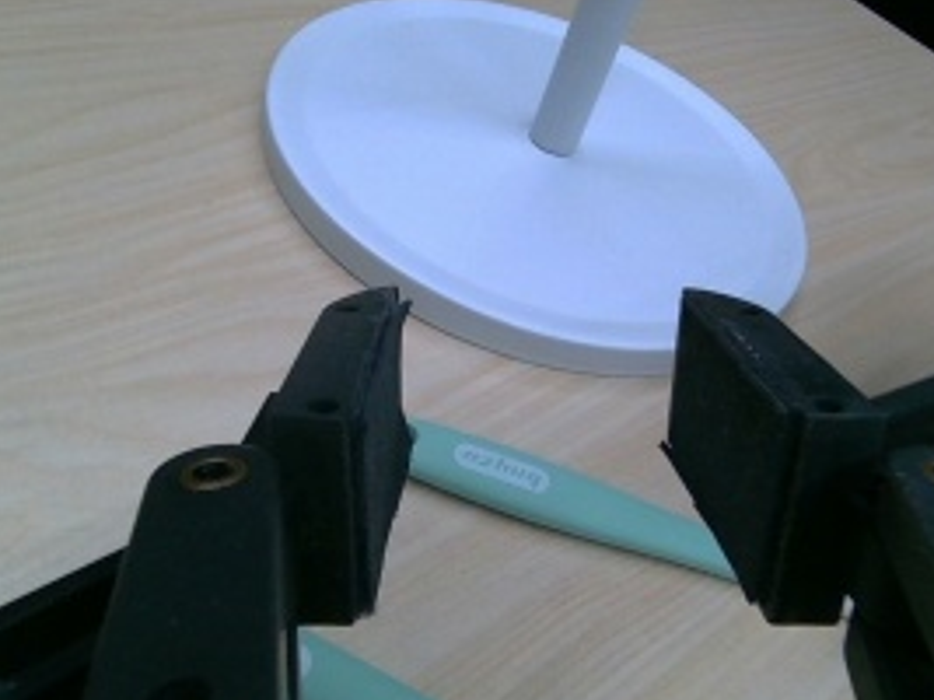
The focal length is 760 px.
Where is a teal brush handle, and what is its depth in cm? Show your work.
Location: (477, 467)
Edge pixels: (562, 530), (581, 478)
Apparent span = √((581 − 562)² + (530 − 478)²) = 55 px
True span ≈ 1.4 cm
Distance from the camera = focal length × true span ÷ apparent span = 760 × 1.4 ÷ 55 = 19.3 cm
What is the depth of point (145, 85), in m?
0.257
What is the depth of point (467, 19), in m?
0.330
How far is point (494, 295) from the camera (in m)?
0.219
